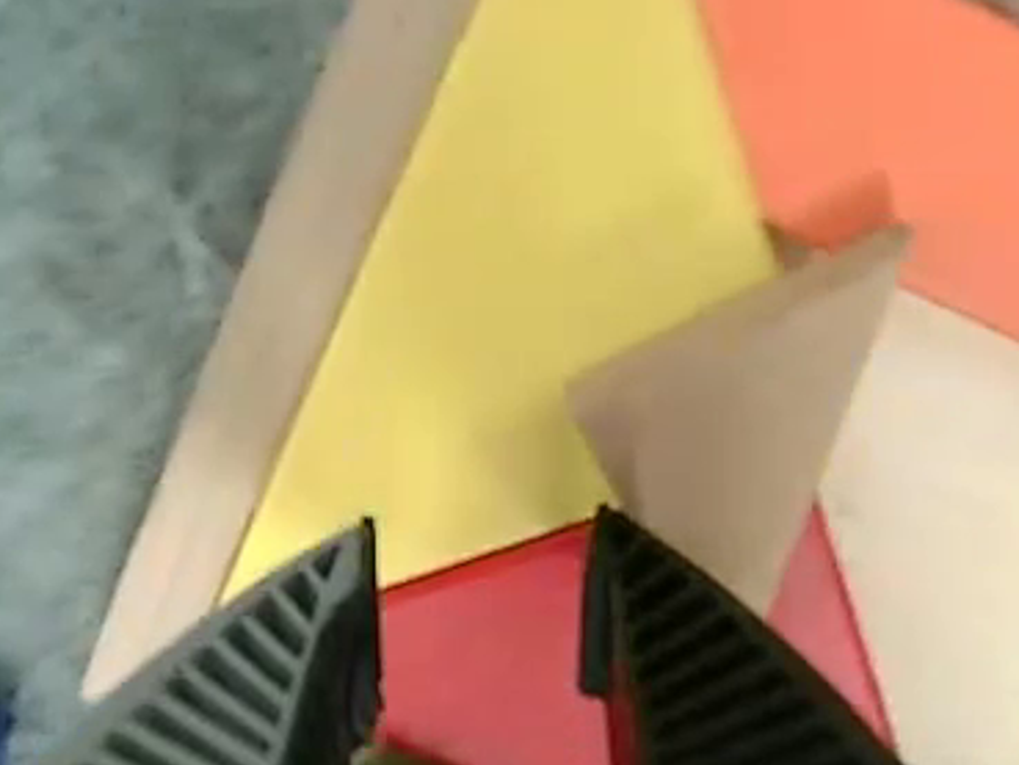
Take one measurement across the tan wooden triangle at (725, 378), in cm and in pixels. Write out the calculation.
Real size ≈ 1.9 cm
Edge pixels: (635, 343), (843, 424)
Size in pixels = √((843 - 635)² + (424 - 343)²) = 223 px
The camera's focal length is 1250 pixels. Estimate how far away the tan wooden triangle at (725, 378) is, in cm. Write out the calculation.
Depth = focal length · real size / size in pixels = 1250 · 1.9 / 223 = 10.7 cm
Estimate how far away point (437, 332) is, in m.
0.112
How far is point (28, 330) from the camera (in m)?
0.121
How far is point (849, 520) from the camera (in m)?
0.124
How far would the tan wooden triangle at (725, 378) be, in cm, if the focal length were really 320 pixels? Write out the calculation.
Depth = focal length · real size / size in pixels = 320 · 1.9 / 223 = 2.7 cm
